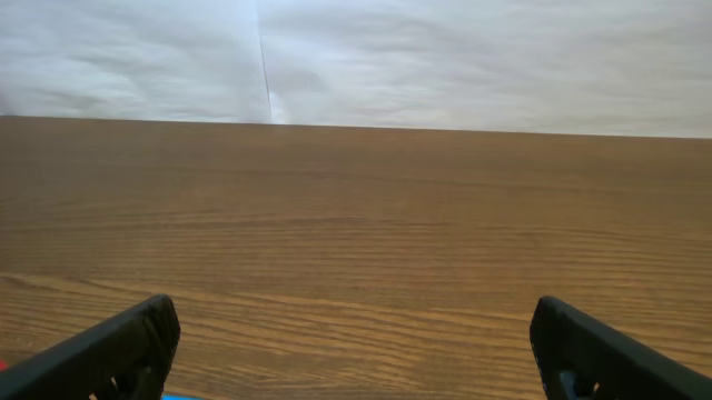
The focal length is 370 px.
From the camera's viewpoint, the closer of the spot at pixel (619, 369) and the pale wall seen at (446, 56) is the spot at pixel (619, 369).
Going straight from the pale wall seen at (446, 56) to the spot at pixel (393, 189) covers 240 millimetres.
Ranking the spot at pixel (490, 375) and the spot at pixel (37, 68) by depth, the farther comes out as the spot at pixel (37, 68).
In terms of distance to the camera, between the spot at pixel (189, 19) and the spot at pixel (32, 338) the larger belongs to the spot at pixel (189, 19).
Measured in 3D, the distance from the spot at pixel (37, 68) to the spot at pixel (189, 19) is 320 millimetres.
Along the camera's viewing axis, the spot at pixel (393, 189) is 471 millimetres out.
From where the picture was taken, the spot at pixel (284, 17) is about 548 millimetres away.
